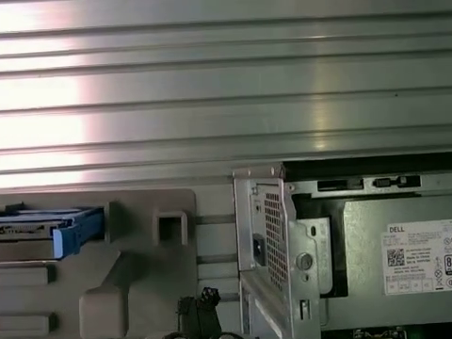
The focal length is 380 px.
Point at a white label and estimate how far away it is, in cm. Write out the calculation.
Pixel: (428, 255)
Opposite edges: (427, 222), (432, 291)
Size in the image = √((432 − 427)² + (291 − 222)²) = 69 px
Actual size ≈ 4.1 cm
Distance from the camera = focal length × actual size / size in the image = 380 × 4.1 / 69 = 22.6 cm
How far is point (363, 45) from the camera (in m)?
0.385
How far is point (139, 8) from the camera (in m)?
0.383
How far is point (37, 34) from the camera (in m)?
0.382
